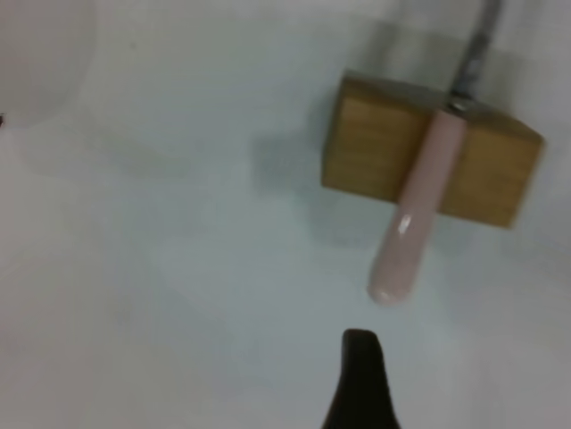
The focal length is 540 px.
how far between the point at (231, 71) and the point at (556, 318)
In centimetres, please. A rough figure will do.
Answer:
17 cm
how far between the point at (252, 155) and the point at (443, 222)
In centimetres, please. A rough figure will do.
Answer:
8 cm
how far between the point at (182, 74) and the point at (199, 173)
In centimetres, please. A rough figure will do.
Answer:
4 cm
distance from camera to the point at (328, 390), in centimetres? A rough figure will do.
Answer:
26 cm
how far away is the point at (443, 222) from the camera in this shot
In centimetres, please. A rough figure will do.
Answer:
22 cm
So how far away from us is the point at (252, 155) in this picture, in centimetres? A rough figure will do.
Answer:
21 cm
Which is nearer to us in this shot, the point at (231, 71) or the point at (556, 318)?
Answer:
the point at (231, 71)
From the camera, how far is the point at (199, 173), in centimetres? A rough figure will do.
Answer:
22 cm
